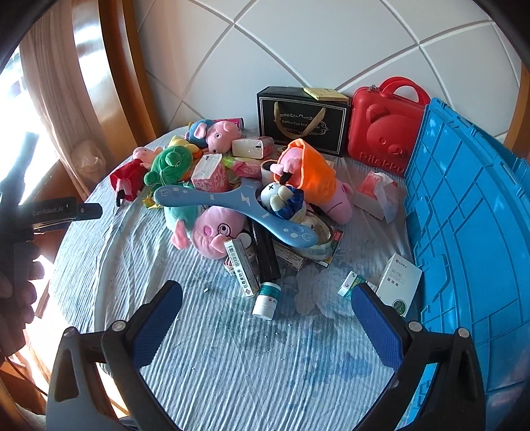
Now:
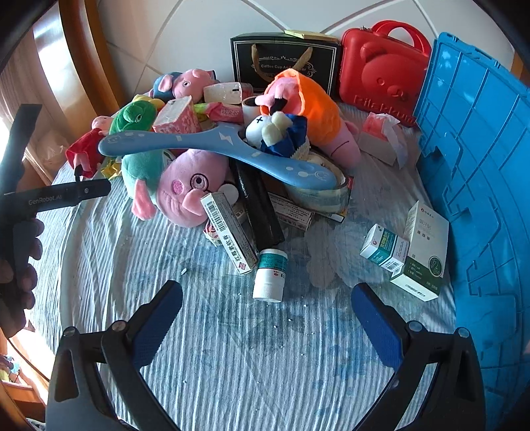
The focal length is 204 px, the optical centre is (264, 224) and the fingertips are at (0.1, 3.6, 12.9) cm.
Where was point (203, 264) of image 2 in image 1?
[220, 287]
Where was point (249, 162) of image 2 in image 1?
[259, 221]
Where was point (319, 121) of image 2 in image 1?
[316, 190]
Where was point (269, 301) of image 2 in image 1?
[263, 318]
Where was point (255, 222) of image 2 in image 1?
[261, 262]
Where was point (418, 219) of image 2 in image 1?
[390, 269]
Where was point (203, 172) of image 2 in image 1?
[227, 222]
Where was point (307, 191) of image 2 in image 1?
[296, 247]
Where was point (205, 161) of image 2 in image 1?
[230, 215]
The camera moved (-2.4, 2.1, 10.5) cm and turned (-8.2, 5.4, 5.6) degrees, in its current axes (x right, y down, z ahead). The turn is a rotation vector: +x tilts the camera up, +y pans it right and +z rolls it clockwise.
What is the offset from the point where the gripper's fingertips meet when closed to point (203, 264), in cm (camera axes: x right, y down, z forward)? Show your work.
Match in image 1: (220, 287)
Lens distortion: small
Corrected for the turn = (220, 287) rotated by (8.2, -5.4, -5.6) degrees = (206, 262)
Disparity in x = 206 − 203 = 3 px, too small to triangulate
Depth ≈ 26.4 cm
Right of the camera ≈ -8.3 cm
Down from the camera ≈ 5.4 cm
From the fingertips = (right, down, depth) − fingertips = (-8.3, 5.4, 26.4) − (0.1, 3.6, 12.9) = (-8.4, 1.8, 13.5) cm
Would closing now pinch that exact spot? no
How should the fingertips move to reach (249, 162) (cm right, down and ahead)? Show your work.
Match in image 1: (259, 221)
Lens distortion: too large to triangulate
Depth ≈ 22.1 cm
Right of the camera ≈ -1.7 cm
Down from the camera ≈ -6.9 cm
From the fingertips = (right, down, depth) − fingertips = (-1.7, -6.9, 22.1) − (0.1, 3.6, 12.9) = (-1.8, -10.5, 9.2) cm
Would closing now pinch that exact spot? no
